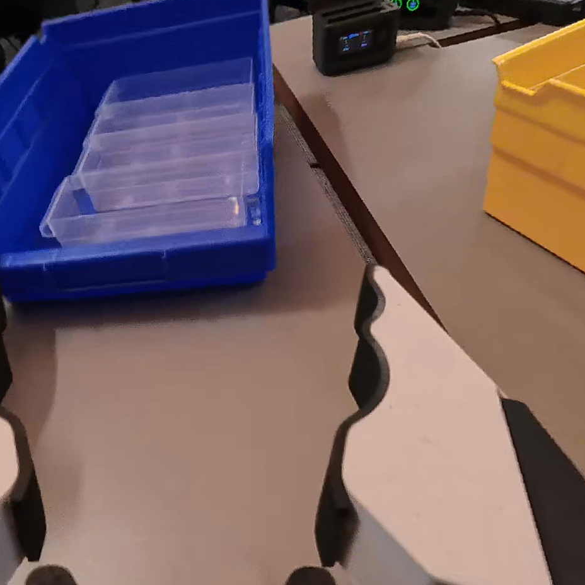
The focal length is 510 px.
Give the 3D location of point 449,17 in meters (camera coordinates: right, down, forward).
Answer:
(0.153, -0.291, 0.596)

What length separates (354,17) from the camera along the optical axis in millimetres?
519

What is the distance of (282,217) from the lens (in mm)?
386

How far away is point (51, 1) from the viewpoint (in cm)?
168.6

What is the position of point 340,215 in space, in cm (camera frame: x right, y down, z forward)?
(2.9, -5.7, 39.3)

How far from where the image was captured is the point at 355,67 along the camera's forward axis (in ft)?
1.810

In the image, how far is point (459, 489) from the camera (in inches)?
3.02

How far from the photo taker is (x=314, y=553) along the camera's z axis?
22.2 centimetres

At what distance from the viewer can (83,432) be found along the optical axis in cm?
26.1

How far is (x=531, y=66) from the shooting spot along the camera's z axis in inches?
12.83

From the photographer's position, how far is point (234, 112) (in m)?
0.445
